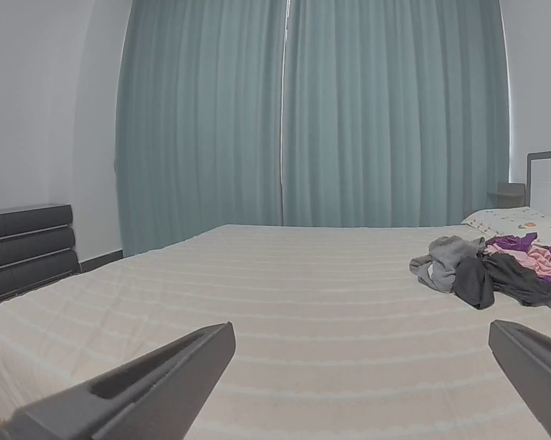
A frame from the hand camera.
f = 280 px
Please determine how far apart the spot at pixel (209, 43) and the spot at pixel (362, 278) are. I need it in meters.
Roughly 2.20 m.

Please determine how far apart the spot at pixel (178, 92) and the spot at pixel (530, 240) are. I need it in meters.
Roughly 2.51 m.

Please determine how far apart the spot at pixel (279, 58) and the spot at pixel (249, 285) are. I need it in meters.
Roughly 1.75 m.

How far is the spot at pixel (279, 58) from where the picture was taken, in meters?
About 1.91 m.

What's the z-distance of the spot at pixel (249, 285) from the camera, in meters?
Its depth is about 0.83 m.

